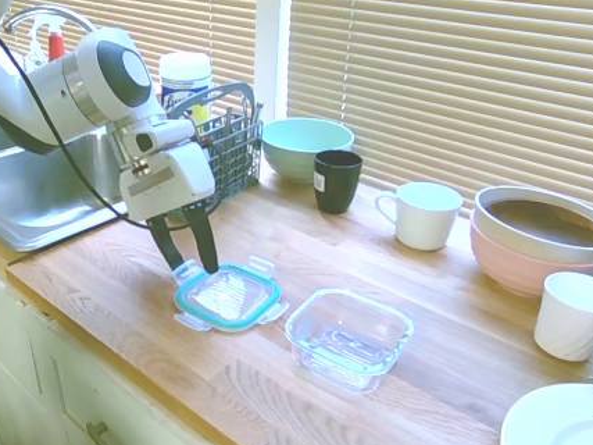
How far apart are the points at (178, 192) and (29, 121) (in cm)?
19.8
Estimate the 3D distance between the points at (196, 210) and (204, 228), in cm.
2.8
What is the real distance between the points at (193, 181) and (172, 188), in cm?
4.6
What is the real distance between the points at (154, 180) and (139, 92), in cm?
13.5
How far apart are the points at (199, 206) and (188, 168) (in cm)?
6.2
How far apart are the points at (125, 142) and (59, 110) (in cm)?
10.6
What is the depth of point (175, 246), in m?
0.81
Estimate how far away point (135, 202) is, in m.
0.81
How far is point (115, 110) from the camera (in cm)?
64.6
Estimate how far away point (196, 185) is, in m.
0.68
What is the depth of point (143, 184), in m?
0.78
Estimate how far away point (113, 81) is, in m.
0.62
